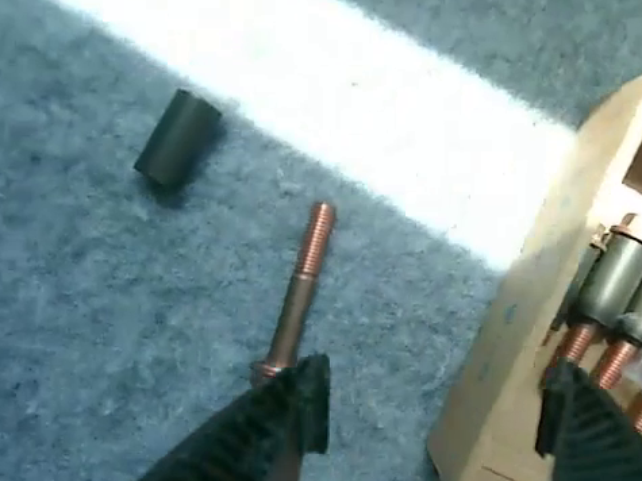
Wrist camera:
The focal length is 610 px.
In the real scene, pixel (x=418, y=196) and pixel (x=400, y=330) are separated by 52 millimetres, point to point.
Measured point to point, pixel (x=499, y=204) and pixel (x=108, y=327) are 155 millimetres apart.
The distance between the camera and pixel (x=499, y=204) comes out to 234 millimetres.
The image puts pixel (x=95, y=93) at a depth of 235 millimetres.
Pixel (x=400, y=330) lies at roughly 234 millimetres from the camera.
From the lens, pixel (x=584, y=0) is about 234 millimetres away.
